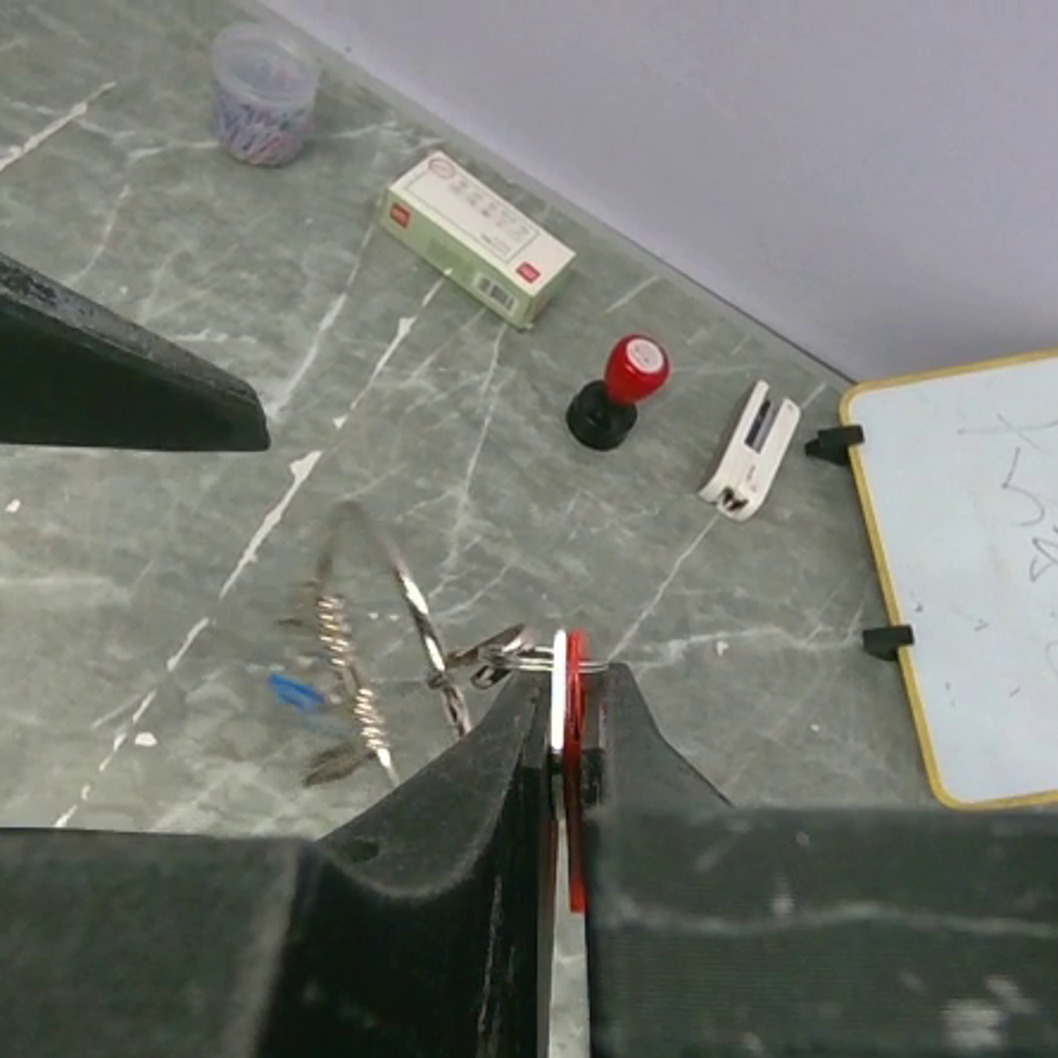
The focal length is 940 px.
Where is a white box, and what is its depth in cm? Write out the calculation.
Position in the image: (476, 234)
Edges: (397, 178), (550, 295)
Size in the image = sqrt((550 - 397)**2 + (295 - 178)**2) = 193 px
Real size ~ 11.7 cm
Depth = focal length * real size / size in the image = 940 * 11.7 / 193 = 57.0 cm
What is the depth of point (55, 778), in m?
0.397
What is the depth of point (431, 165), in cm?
58.5
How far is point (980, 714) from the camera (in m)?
0.577
